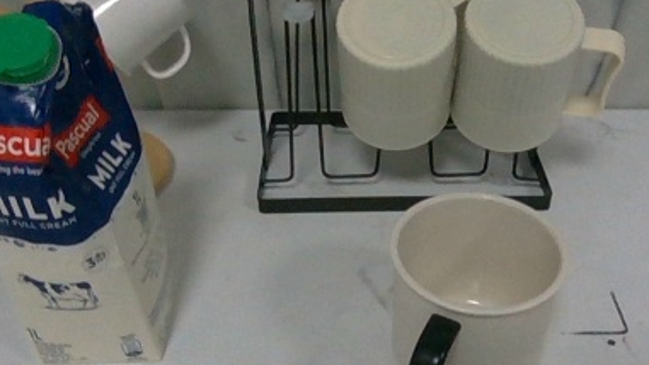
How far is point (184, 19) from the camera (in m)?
0.50
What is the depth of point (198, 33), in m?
0.52
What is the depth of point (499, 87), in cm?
42.8
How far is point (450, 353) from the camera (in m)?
0.32
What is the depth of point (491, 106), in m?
0.45
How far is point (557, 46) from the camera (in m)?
0.41
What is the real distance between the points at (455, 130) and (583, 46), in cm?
11.4
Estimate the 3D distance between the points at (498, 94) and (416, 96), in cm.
5.4
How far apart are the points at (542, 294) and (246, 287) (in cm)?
14.7
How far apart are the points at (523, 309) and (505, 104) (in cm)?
15.9
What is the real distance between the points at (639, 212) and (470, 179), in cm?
15.4
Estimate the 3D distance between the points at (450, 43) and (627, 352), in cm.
22.0
